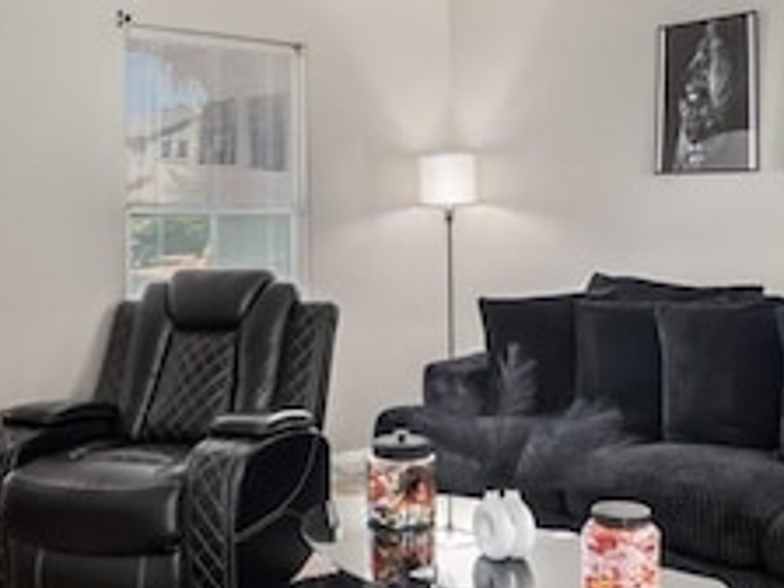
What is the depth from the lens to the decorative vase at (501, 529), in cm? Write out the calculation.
Edges: (506, 490), (506, 559)
Physical span across the line of sight ~ 15.5 cm
Span in pixels = 559 - 490 = 69 px
Focal length ~ 1040 px
Distance from the camera = focal length * physical span / span in pixels = 1040 * 15.5 / 69 = 233.6 cm
